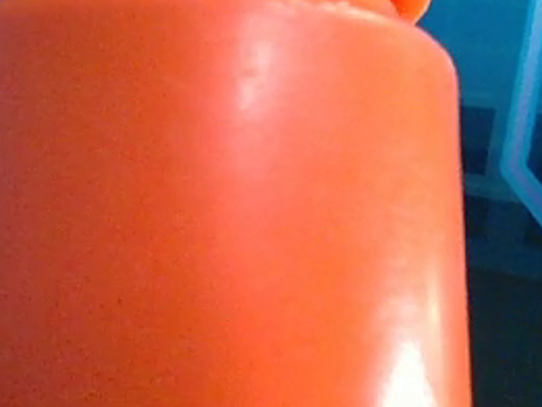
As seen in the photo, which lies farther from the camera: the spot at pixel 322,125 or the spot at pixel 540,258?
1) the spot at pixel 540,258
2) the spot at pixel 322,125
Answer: 1
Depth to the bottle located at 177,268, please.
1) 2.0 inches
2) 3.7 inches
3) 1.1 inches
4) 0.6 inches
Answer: 1
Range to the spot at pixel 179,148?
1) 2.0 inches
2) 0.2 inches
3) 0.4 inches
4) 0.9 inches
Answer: 1
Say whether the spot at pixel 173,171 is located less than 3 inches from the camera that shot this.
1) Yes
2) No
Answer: 1
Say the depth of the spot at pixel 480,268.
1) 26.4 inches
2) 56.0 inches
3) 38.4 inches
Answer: 1
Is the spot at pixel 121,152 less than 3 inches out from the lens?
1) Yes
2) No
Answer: 1
